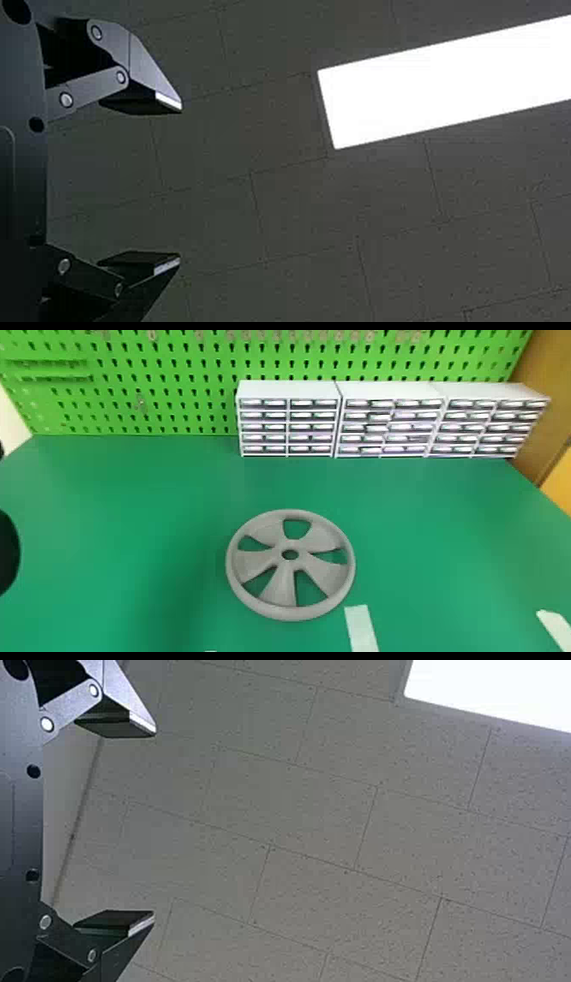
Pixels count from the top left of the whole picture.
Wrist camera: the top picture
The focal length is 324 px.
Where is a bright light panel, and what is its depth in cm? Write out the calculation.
Position in the image: (478, 75)
Endpoints: (475, 37), (491, 115)
Apparent size = sqrt((491 - 475)**2 + (115 - 37)**2) = 80 px
Real size ~ 27.8 cm
Distance from the camera = focal length * real size / apparent size = 324 * 27.8 / 80 = 112.6 cm
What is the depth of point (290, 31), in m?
1.10
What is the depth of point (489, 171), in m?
1.07
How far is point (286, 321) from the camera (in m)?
1.06
